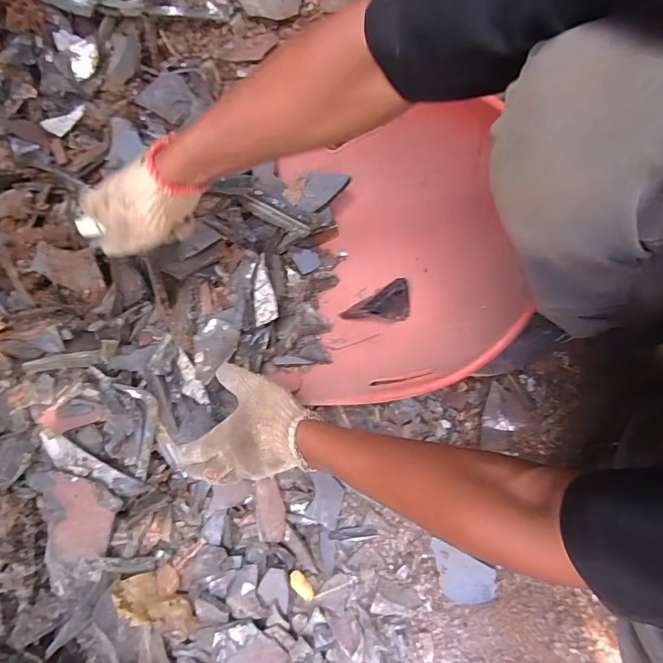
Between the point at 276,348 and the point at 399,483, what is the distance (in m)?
0.28

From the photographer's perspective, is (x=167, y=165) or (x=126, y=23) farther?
(x=126, y=23)

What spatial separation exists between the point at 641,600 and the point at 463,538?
109 millimetres

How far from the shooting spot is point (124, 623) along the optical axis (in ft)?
1.68

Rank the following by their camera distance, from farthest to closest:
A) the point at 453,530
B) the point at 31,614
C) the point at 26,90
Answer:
1. the point at 26,90
2. the point at 31,614
3. the point at 453,530

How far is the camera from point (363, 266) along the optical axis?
643 millimetres

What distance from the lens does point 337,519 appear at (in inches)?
23.33

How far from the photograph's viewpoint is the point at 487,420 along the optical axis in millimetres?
588

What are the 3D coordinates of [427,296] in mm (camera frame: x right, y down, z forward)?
(136, -50, 608)

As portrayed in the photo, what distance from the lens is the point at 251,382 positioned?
471 millimetres

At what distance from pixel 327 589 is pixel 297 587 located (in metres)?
0.04

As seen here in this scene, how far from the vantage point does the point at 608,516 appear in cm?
23.8

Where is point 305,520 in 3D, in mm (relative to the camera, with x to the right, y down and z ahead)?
(-36, 260, 592)

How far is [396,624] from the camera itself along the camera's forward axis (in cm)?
56.9

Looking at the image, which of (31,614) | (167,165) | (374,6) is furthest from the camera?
(31,614)

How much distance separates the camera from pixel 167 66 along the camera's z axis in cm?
62.2

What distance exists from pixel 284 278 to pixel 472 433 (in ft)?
1.10

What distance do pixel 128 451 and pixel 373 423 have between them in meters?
0.32

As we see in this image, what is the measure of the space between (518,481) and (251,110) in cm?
35.3

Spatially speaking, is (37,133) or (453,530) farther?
(37,133)

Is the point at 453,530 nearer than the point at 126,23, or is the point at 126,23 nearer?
the point at 453,530

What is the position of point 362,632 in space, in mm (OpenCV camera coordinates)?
(41, 395, 565)

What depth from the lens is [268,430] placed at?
445mm
